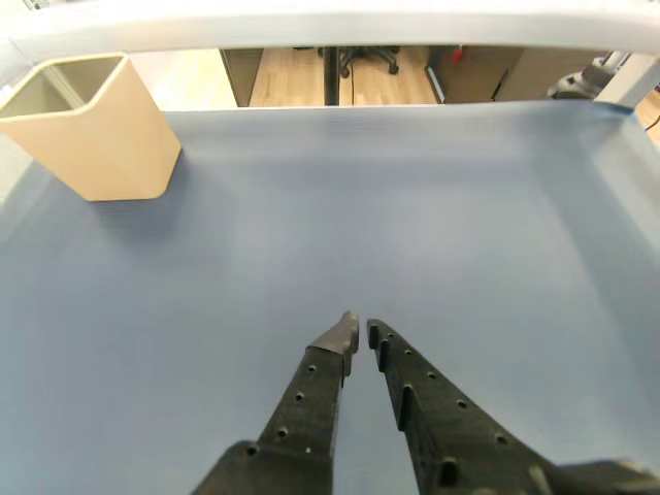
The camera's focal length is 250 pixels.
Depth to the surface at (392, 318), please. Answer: Close to 25.5 centimeters.
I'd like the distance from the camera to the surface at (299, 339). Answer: It's 24.7 centimeters away.
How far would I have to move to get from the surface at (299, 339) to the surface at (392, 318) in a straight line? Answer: Around 9.5 centimeters.
